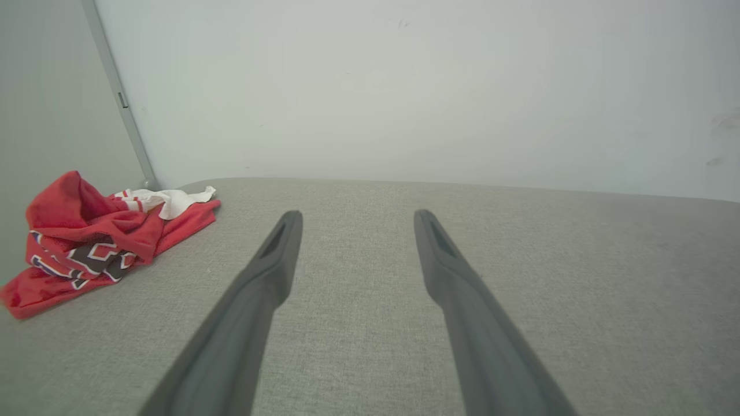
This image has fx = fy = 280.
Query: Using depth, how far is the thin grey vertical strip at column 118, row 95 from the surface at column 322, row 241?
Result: Estimated: 69.9 cm.
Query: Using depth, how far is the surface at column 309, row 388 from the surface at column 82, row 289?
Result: Estimated: 25.5 cm.
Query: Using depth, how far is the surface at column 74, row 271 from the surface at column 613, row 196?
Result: Estimated: 73.5 cm.
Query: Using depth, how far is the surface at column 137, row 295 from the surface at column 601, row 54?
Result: Estimated: 84.3 cm.
